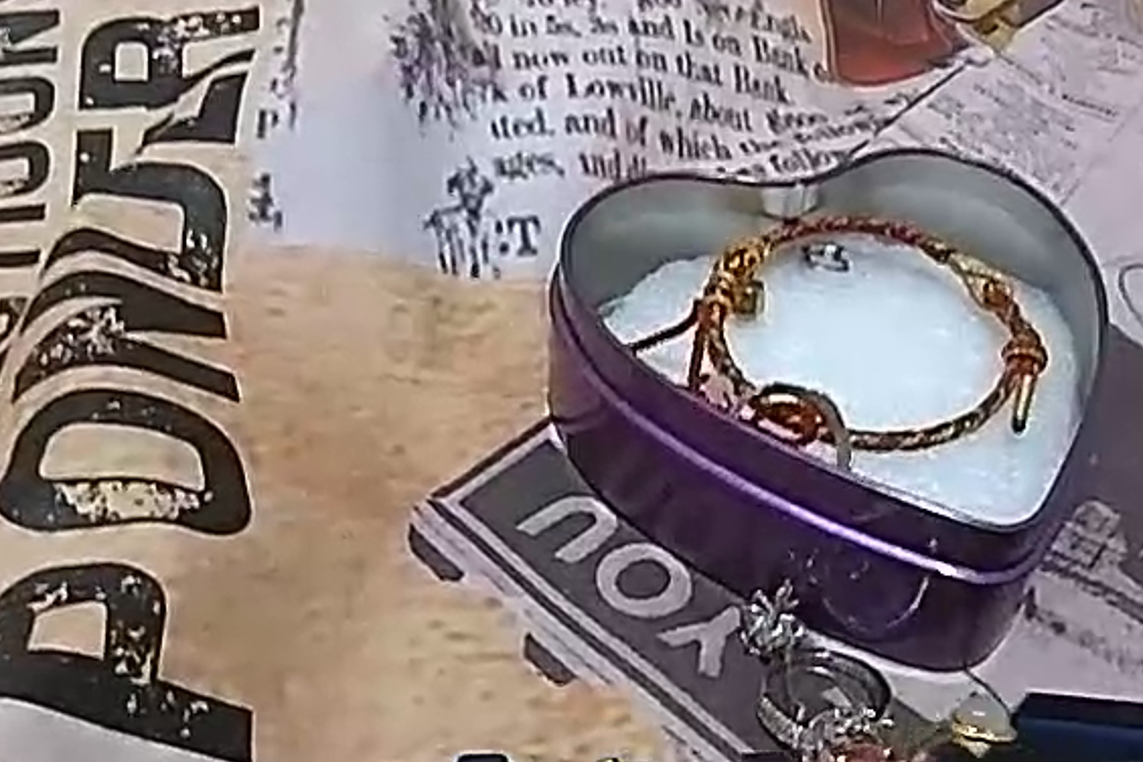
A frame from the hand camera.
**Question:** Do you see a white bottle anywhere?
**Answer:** no

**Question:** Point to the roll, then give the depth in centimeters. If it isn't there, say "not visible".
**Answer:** not visible

